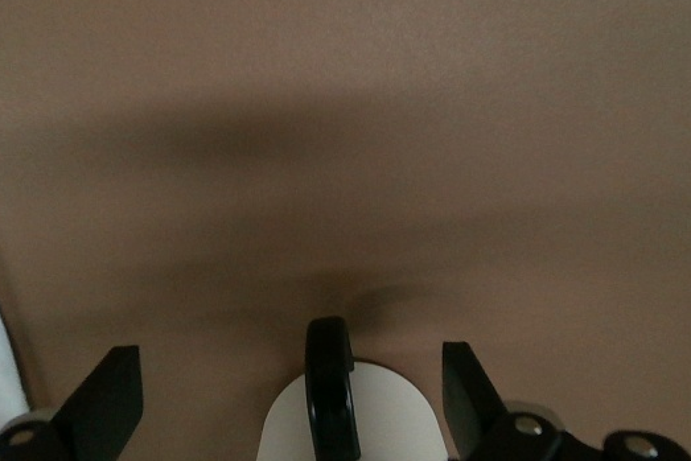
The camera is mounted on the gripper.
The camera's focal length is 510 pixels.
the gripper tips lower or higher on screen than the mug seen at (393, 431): higher
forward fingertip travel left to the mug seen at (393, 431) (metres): 0.031
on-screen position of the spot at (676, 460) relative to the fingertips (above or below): below
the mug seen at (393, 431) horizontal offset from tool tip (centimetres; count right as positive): +3.8
